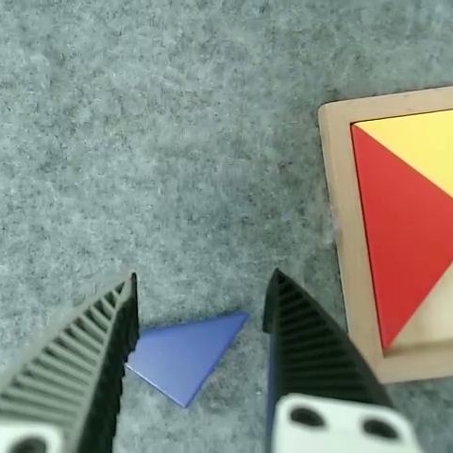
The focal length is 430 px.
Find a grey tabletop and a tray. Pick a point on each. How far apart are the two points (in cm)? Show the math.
Grey tabletop: at (75, 142), depth: about 19.7 cm
Tray: at (337, 218), depth: about 18.7 cm
Difference across the image: about 12.3 cm
Depth difference = 19.7 - 18.7 = 1.0 cm
Distance = sqrt(difference across the image^2 + depth difference^2) = sqrt(12.3^2 + 1.0^2) = 12.3 cm
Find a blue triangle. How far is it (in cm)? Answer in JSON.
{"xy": [183, 359], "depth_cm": 18.3}
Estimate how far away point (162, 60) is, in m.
0.20
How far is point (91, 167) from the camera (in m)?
0.20
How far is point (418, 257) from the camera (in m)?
0.18
